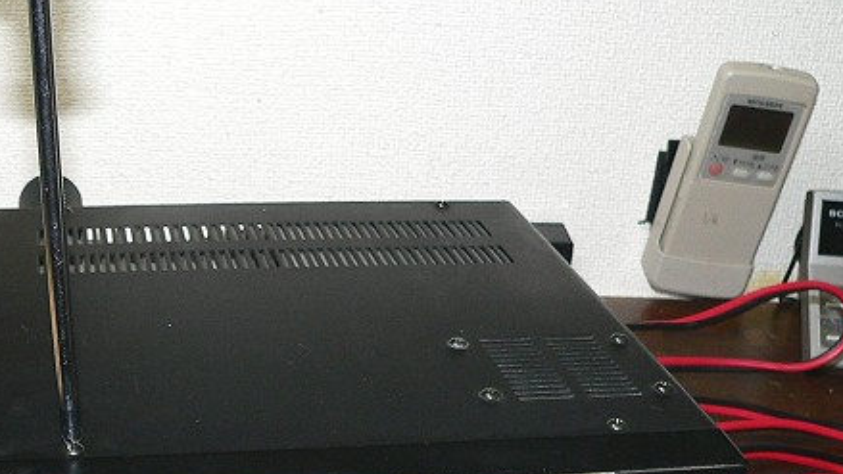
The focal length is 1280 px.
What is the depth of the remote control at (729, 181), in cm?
75.5
